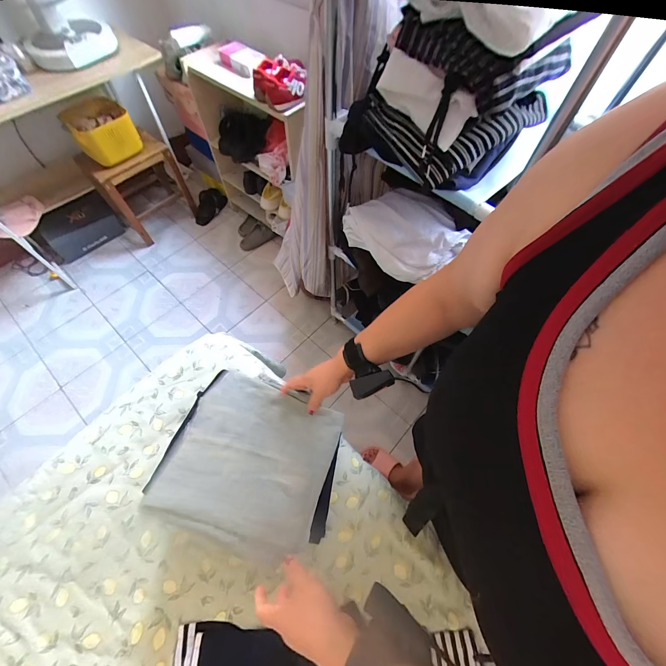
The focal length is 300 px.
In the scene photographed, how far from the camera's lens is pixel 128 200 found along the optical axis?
1759mm

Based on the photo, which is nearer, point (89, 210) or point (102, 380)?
point (102, 380)

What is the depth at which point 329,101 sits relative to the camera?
637mm

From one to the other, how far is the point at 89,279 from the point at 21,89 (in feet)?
2.463

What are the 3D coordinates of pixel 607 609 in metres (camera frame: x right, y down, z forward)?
(0.121, 0.121, 0.131)

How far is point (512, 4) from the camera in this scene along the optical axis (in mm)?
353

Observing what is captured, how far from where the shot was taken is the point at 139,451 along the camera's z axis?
66.3cm

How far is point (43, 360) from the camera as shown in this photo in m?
1.317

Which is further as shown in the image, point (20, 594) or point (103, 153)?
point (103, 153)

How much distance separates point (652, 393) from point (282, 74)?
128.2 centimetres

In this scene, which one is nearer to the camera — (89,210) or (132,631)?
(132,631)

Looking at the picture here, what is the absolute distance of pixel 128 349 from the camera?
1337 millimetres

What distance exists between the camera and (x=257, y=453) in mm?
542

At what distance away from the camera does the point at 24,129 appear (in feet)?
4.014

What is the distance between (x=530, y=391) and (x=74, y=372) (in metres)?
1.664

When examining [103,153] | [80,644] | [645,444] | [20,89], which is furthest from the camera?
[103,153]

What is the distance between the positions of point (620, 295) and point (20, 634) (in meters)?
0.957

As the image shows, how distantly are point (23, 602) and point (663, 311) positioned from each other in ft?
3.162

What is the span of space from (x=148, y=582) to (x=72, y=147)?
1.701 m

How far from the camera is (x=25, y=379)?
1281 mm

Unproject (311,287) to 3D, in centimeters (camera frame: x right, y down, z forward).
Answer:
(-8.3, -17.4, 113.5)

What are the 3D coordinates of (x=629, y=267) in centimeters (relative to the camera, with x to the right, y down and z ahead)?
(15.2, -3.4, 15.3)

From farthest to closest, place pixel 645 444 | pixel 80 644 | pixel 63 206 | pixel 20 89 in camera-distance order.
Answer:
1. pixel 63 206
2. pixel 20 89
3. pixel 80 644
4. pixel 645 444
